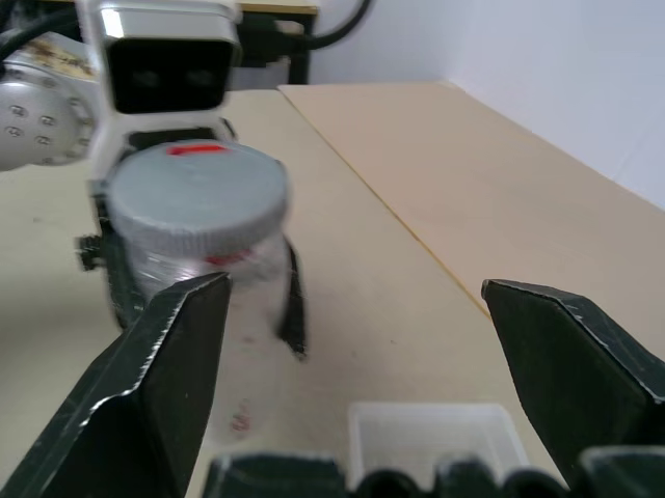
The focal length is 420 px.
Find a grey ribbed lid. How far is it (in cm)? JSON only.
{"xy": [183, 199], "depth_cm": 10.9}
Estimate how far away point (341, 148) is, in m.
0.578
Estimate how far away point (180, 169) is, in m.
0.123
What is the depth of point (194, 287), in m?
0.082
